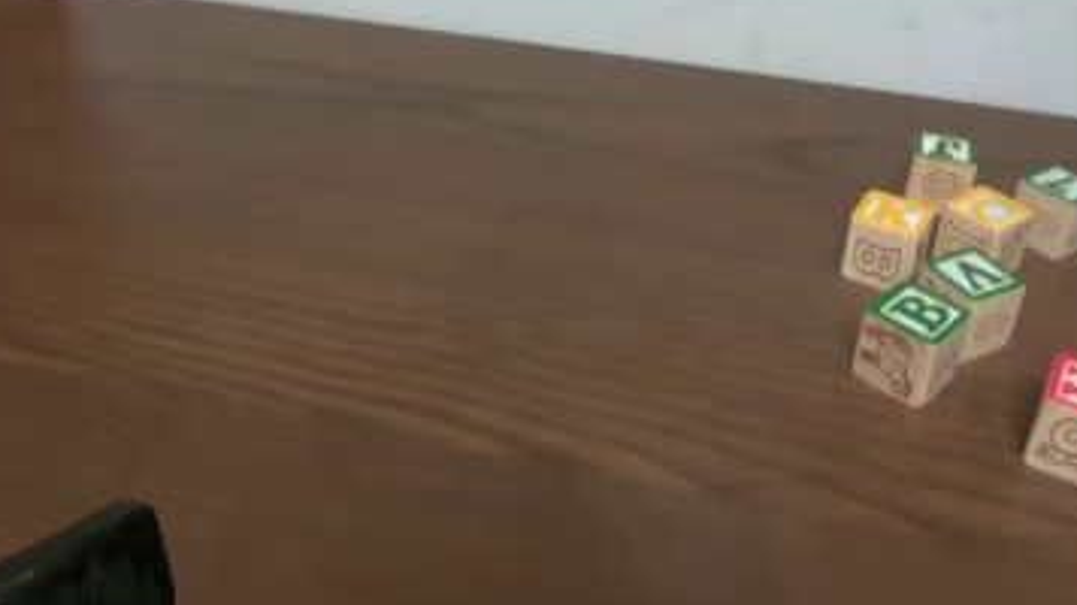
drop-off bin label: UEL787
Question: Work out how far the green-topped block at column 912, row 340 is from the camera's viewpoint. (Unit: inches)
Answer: approx. 13.9 inches

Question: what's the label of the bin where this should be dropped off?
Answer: the drop-off bin label is UEL787.

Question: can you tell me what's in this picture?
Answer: several small letter blocks with green, yellow and red tops sit on the right side of a dark brown wood-grain surface, with a black object poking in at the bottom left.

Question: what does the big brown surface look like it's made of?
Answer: wood, or something wood-grained

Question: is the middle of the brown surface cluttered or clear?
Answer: clear, nothing on it

